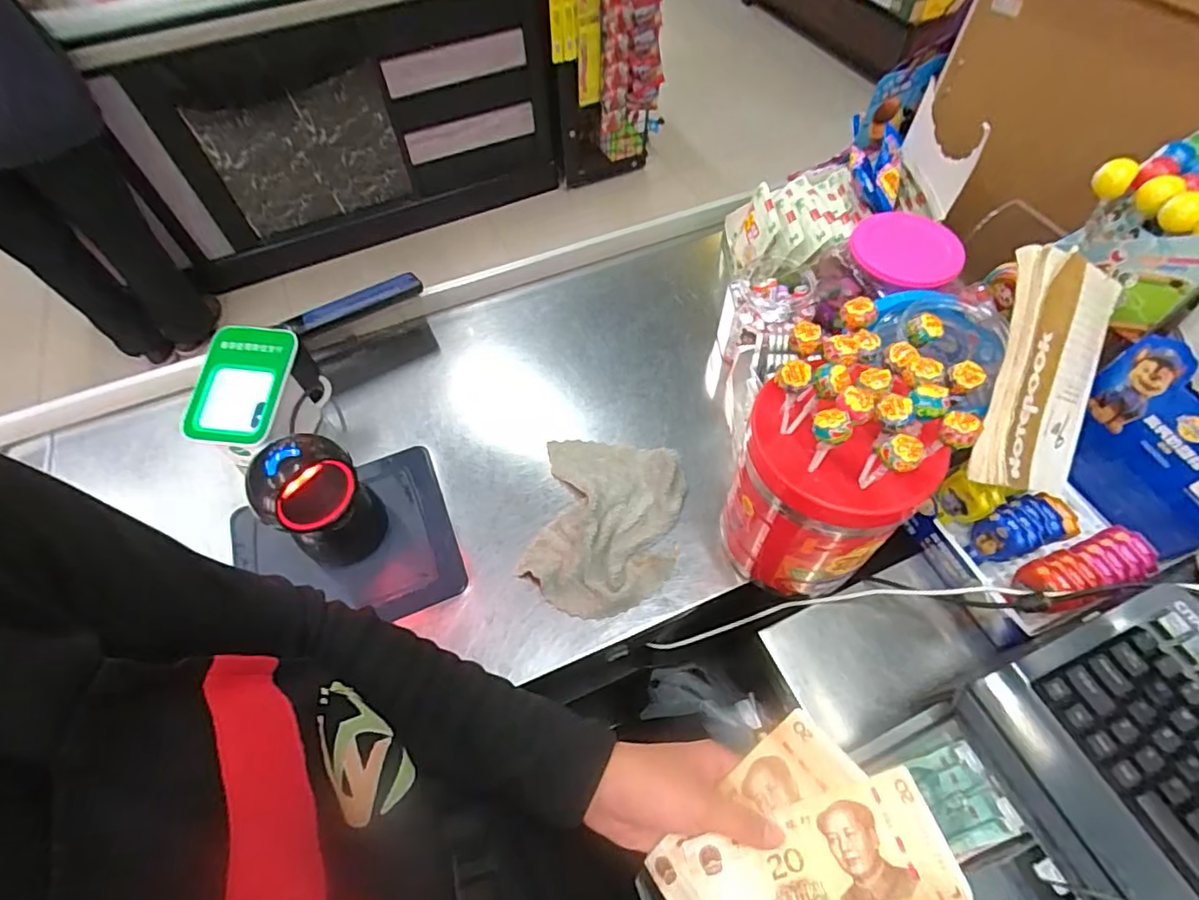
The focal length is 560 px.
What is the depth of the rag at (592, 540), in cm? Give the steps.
Edge pixels: (592, 440), (592, 620)
True size ~ 19.6 cm
Apparent size = 620 - 440 = 180 px
Depth = focal length * true size / apparent size = 560 * 19.6 / 180 = 61.0 cm
